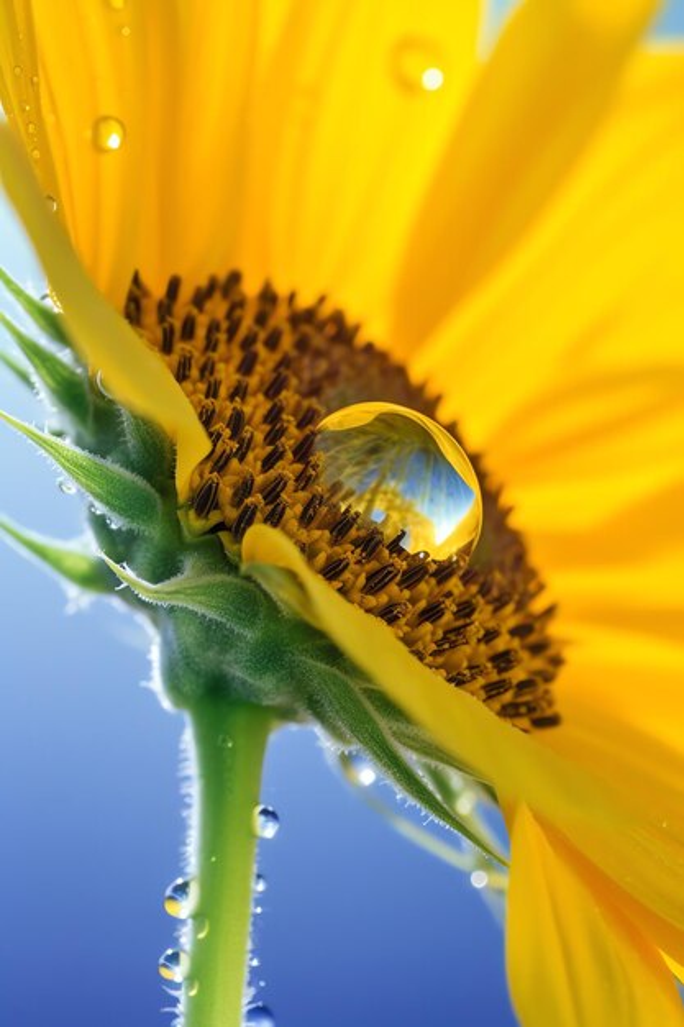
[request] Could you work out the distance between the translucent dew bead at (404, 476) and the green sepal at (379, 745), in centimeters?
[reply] Straight line: 1.7 cm.
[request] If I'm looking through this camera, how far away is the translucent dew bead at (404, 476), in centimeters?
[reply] It's 12.1 cm away.
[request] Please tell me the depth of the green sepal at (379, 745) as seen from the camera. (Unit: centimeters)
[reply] Roughly 10.8 cm from the viewpoint.
